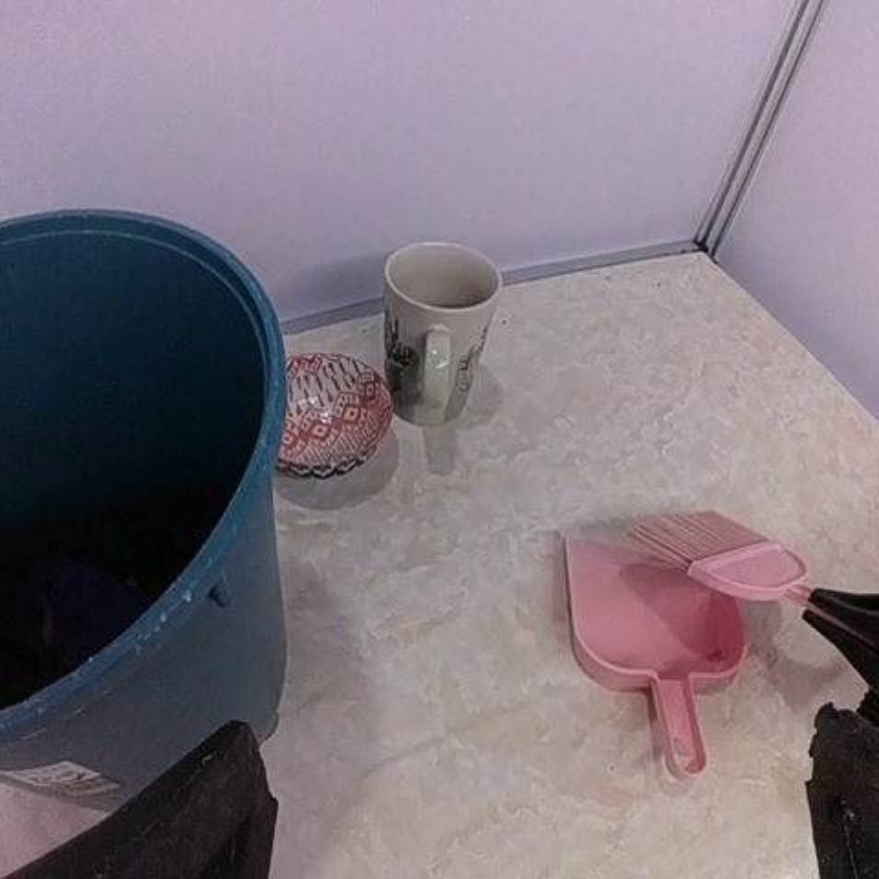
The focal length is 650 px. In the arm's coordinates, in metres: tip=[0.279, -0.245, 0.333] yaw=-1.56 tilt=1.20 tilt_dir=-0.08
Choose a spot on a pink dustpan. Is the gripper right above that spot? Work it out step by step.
Pink dustpan: pixel (658, 632)
Spot straight below the gripper: (419, 875)
Error right in the picture: about 0.172 m
Error up in the picture: about 0.185 m
Picture right, in the arm's axes = (cos(yaw), sin(yaw)) = (cos(-1.56), sin(-1.56)) = (0.011, -1.000)
Picture up, in the arm's axes = (-sin(yaw), cos(yaw)) = (1.000, 0.011)
Move = error right * picture right + error up * picture up = 0.172 * (0.011, -1.000) + 0.185 * (1.000, 0.011) = (0.187, -0.170) m
Target = tip + move = (0.279, -0.245) + (0.187, -0.170) = (0.466, -0.415) m
Length of the move = sqrt(0.187^2 + (-0.170)^2) = 0.253 m
Lined up (within 0.02 m)? 0.253 >= 0.02, so no
